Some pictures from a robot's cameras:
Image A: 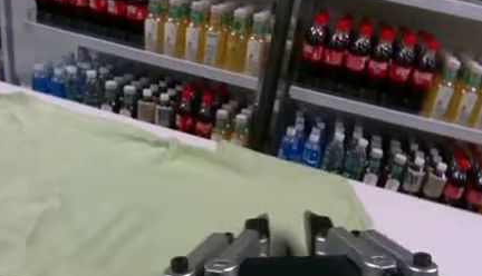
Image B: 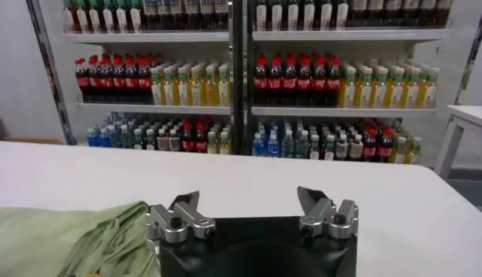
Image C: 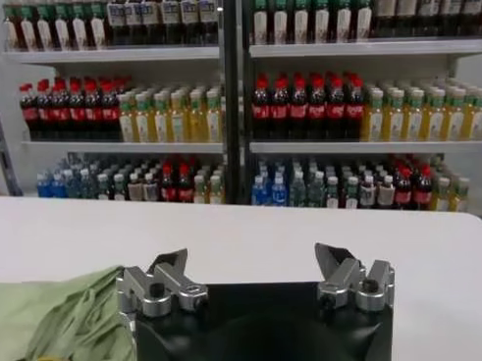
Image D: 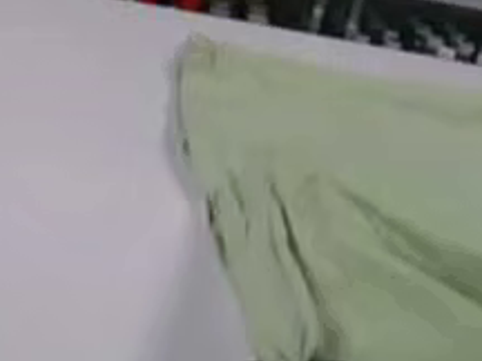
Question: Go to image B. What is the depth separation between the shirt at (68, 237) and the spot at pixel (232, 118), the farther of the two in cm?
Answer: 88.3 centimetres

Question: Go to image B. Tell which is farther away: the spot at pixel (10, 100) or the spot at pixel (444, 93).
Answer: the spot at pixel (10, 100)

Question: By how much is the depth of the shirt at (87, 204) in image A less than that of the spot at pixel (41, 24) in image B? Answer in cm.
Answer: 83.2 centimetres

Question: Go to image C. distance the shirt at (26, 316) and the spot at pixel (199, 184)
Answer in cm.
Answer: 103.1 centimetres

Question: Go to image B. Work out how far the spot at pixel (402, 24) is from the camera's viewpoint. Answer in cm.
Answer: 112.2 centimetres

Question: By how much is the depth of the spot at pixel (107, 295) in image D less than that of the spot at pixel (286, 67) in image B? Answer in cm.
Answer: 98.6 centimetres

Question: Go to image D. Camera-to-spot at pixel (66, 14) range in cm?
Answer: 50.0 centimetres

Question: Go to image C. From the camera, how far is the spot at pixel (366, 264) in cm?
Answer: 42.9 centimetres

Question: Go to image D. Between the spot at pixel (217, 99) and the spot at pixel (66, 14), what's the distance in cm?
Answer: 14.7 centimetres

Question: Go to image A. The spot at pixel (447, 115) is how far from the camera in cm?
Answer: 111.6 centimetres

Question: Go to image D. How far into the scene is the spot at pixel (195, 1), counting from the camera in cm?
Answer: 127.4 centimetres

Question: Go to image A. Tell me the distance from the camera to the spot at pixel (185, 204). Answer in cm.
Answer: 40.2 centimetres

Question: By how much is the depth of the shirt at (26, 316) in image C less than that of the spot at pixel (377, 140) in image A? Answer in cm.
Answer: 93.6 centimetres

